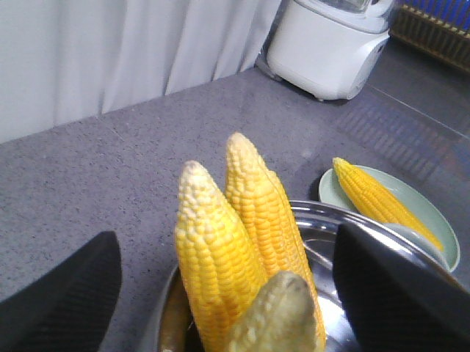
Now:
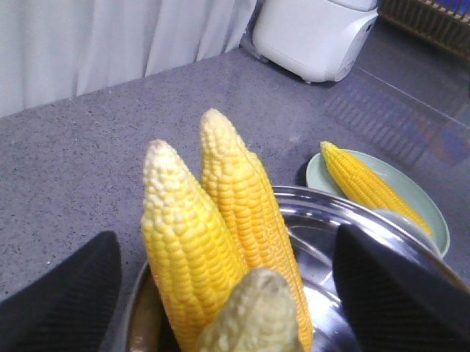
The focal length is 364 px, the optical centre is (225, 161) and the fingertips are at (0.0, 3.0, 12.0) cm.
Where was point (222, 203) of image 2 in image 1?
[244, 216]
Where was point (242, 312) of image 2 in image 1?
[269, 308]
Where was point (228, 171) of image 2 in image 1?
[250, 187]
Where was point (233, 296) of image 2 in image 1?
[261, 295]
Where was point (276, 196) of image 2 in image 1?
[292, 210]
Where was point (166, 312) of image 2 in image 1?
[193, 312]
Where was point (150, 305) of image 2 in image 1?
[178, 306]
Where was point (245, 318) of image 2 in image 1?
[271, 313]
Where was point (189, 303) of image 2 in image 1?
[215, 305]
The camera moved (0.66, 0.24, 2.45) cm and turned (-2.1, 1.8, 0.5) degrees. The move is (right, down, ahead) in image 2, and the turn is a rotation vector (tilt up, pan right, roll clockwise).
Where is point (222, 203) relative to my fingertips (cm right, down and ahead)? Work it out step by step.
Same point in image 1: (244, 216)
Lens distortion: small
Corrected for the turn = (244, 216) rotated by (2.1, -1.8, -0.5) degrees = (233, 202)
Shift in x = 233 − 222 = 11 px
Pixels from centre = 233 − 225 = 8 px
Depth = (focal length × move right − pixels from centre × move ahead) / shift = (364 × 0.66 − 8 × 2.45) / 11 = (240.24 − 19.6) / 11 = 220.64 / 11 = 20.1 cm
Right of the camera = (x − centre x) × depth / focal length = (222 − 225) × 20.1 / 364 = -0.2 cm
Down from the camera = (y − centre y) × depth / focal length = (203 − 161) × 20.1 / 364 = 2.3 cm
Offset = (right, down, depth) − fingertips = (-0.2, 2.3, 20.1) − (0.0, 3.0, 12.0) = (-0.2, -0.7, 8.1) cm
Would the fingertips close on that exact spot? no
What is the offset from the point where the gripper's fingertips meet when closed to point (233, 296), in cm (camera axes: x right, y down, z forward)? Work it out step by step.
Same point in image 1: (261, 295)
Lens distortion: small
Corrected for the turn = (261, 295) rotated by (2.1, -1.8, -0.5) degrees = (250, 279)
Shift in x = 250 − 233 = 17 px
Pixels from centre = 250 − 225 = 25 px
Depth = (focal length × move right − pixels from centre × move ahead) / shift = (364 × 0.66 − 25 × 2.45) / 17 = (240.24 − 61.25) / 17 = 178.99 / 17 = 10.5 cm
Right of the camera = (x − centre x) × depth / focal length = (233 − 225) × 10.5 / 364 = 0.2 cm
Down from the camera = (y − centre y) × depth / focal length = (296 − 161) × 10.5 / 364 = 3.9 cm
Offset = (right, down, depth) − fingertips = (0.2, 3.9, 10.5) − (0.0, 3.0, 12.0) = (0.2, 0.9, -1.5) cm
Would the fingertips close on that exact spot? yes
